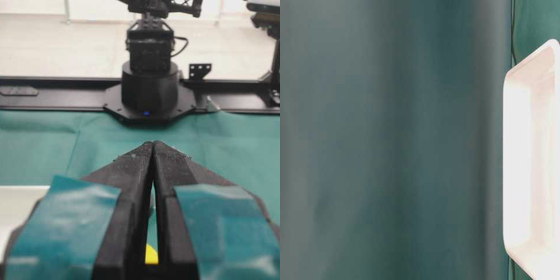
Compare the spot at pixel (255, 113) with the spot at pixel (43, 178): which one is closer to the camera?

spot at pixel (43, 178)

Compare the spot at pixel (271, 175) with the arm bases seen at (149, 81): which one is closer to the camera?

spot at pixel (271, 175)

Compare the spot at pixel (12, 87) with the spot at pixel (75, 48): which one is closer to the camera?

spot at pixel (12, 87)

